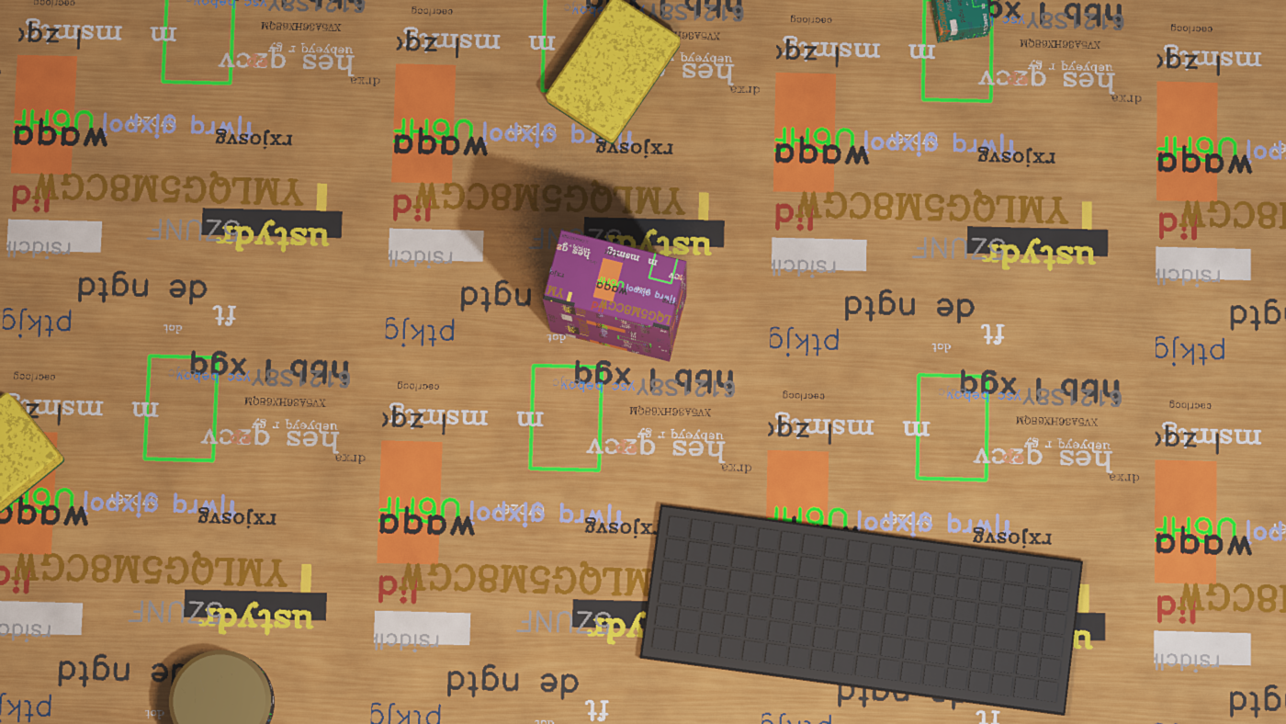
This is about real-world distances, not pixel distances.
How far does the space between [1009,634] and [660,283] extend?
426mm

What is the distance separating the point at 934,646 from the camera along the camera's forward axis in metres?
2.902

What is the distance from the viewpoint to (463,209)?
2.980 metres

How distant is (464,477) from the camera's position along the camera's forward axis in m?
2.945

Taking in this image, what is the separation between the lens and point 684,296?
293.1cm

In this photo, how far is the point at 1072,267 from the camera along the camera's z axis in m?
2.966

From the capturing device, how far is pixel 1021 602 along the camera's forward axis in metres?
2.910

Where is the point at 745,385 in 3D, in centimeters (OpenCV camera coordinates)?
(8.7, 2.0, 295.4)

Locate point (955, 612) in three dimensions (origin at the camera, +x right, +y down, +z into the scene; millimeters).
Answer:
(262, 209, 2906)

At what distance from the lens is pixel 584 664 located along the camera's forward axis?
2.920 m

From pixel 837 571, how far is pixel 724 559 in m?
0.095

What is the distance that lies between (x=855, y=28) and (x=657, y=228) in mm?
245

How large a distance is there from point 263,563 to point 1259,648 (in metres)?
0.842

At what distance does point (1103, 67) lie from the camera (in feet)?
9.814
